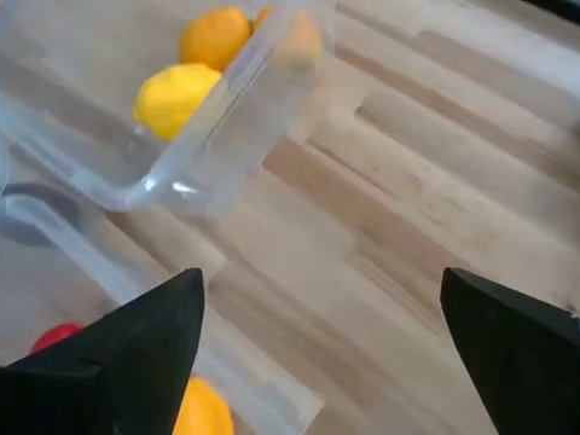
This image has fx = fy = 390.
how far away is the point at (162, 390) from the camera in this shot Its depth is about 8.0 cm.
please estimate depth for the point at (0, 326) 38.8 cm.
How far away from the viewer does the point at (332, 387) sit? About 32.5 cm from the camera.
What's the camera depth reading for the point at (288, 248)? Roughly 35.7 cm.
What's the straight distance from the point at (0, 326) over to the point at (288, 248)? Somewhere around 29.7 cm.
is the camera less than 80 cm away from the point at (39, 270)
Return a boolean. True
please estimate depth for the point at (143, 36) Somewhere near 43.7 cm.
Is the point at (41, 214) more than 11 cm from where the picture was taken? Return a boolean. True
